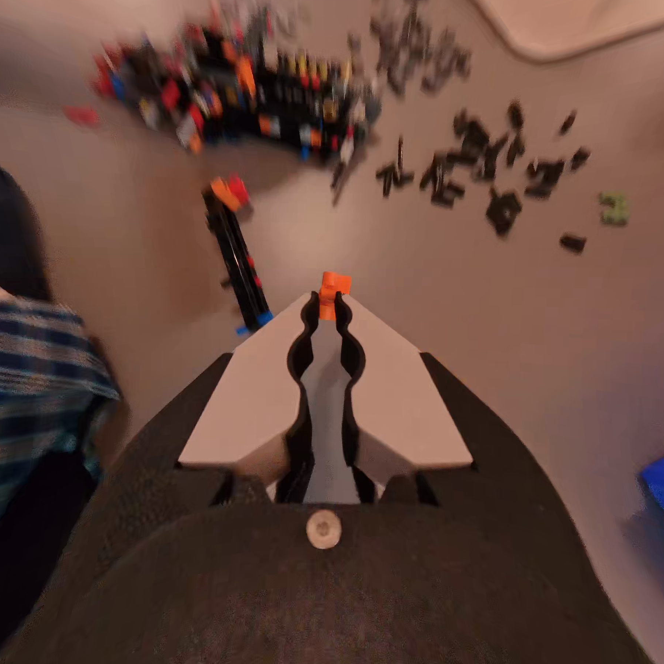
pixel <443, 106> / pixel <488, 478> distance (cm): 28
deeper of pixel <437, 411> and pixel <213, 56>: pixel <213, 56>
pixel <488, 478> depth estimate (cm): 6
farther target (pixel <238, 256>, pixel <603, 191>): pixel <603, 191>
depth to pixel <322, 249> (cm): 21
estimated 3D distance, pixel <213, 56> to pixel <322, 249> (cm): 16
